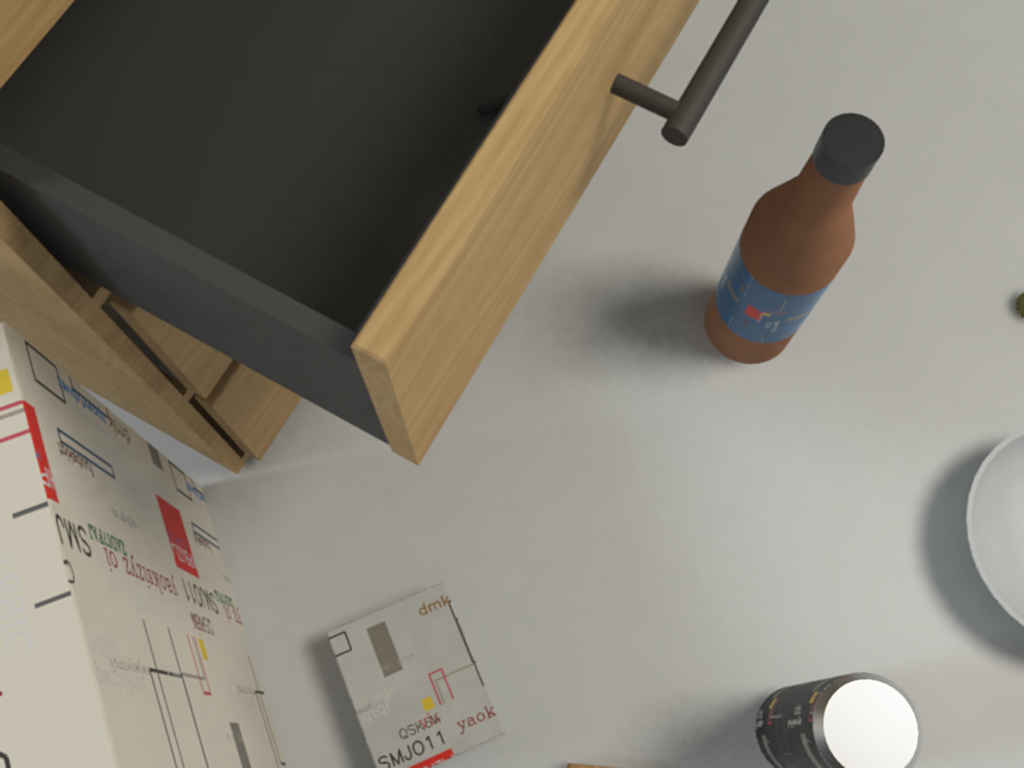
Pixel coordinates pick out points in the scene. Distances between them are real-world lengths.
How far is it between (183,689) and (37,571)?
0.381 ft

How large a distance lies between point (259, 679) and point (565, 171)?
398 millimetres

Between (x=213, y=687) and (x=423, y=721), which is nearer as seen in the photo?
(x=213, y=687)

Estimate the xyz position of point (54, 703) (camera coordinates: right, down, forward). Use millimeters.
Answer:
(-160, 112, 367)

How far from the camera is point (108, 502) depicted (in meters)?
0.463

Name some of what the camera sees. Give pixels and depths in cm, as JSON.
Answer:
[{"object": "bottle", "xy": [793, 245], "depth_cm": 56.3}]

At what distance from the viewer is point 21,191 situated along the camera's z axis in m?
0.356

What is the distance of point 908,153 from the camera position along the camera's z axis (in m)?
0.763

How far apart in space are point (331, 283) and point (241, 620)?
30.3cm

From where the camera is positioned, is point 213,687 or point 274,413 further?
point 274,413

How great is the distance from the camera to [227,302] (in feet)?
1.124

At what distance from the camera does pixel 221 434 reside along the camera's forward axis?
0.673 m

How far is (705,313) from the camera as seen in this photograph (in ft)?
2.361

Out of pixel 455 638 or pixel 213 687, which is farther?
pixel 455 638

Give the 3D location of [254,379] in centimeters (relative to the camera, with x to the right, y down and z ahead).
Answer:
(-14.7, -0.3, 60.1)

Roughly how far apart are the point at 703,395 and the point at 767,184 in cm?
16.9

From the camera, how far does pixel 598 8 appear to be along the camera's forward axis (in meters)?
0.339

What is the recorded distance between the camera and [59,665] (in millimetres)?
371
